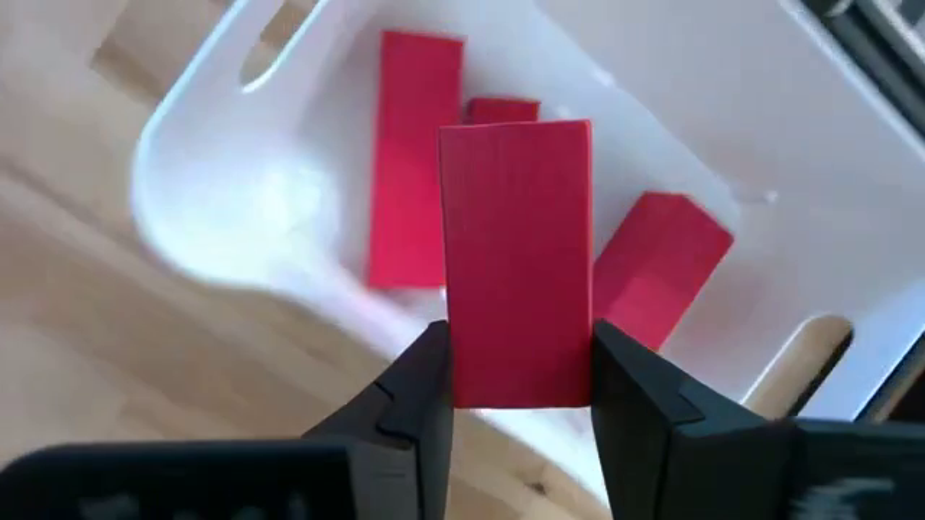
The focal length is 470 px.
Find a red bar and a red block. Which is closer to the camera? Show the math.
Red bar: pixel (422, 58), depth ≈ 16.3 cm
Red block: pixel (515, 166), depth ≈ 9.0 cm
Depths: 9.0 < 16.3
Closer: red block
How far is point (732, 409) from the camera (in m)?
0.065
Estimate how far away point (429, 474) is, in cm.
7.9
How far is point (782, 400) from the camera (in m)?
0.224
